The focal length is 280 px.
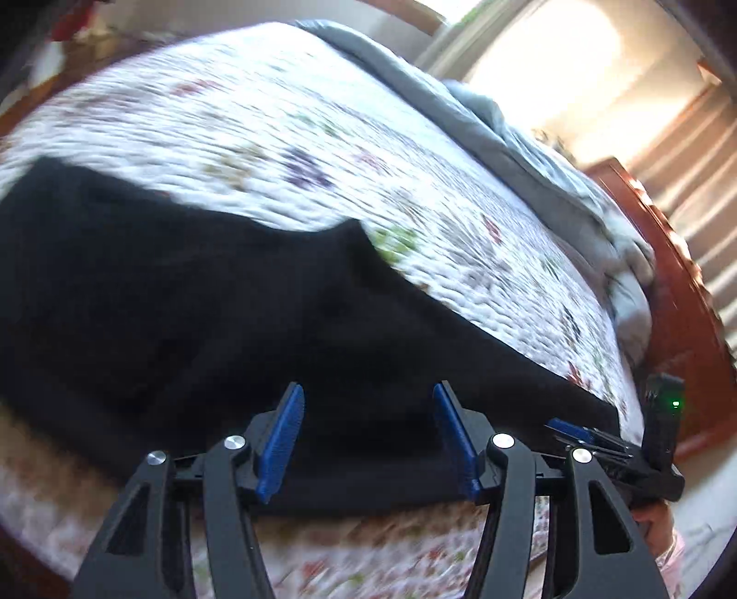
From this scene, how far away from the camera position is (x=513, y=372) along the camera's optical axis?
11.05 inches

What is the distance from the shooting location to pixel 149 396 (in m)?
0.106

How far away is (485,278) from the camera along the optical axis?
1.212ft

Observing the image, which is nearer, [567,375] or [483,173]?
[567,375]

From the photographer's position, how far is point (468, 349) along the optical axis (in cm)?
26.2

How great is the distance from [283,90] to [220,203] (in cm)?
38.8

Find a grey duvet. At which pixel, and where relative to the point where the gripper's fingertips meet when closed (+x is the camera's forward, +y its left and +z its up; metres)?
[529, 152], offset (0.659, -0.590, 0.622)

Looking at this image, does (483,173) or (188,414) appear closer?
(188,414)

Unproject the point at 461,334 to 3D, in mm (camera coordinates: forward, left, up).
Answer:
(265, -91, -20)

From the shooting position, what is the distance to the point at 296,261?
0.614ft

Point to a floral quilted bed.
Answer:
(286, 120)

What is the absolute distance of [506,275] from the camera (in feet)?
1.363

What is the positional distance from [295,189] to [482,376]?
26.3cm

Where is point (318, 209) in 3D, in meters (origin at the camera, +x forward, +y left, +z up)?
(0.262, 0.049, 0.102)

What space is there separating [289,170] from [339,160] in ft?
0.321

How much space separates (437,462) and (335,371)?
10.8 cm

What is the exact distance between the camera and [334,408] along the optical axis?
17.1 cm

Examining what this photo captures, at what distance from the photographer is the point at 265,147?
0.881 feet

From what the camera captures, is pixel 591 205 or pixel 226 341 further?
pixel 591 205
